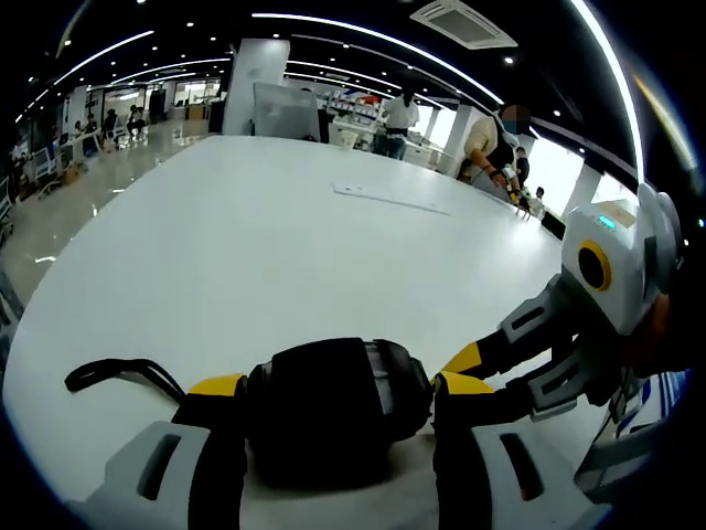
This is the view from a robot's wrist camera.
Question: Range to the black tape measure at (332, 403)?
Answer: 6.9 cm

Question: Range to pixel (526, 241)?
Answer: 67.0 cm

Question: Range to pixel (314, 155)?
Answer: 69.8 cm

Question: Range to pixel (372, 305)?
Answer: 23.4 cm

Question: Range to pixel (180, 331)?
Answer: 15.0 cm

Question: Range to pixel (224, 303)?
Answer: 18.7 cm

